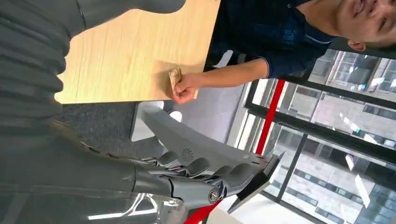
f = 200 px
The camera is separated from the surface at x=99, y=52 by 13.0 in.
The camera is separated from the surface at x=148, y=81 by 18.0 in.
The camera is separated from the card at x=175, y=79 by 20.7 in.
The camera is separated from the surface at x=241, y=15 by 30.6 in.
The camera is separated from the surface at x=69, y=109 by 42.6 in.
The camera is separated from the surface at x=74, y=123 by 44.5 in.
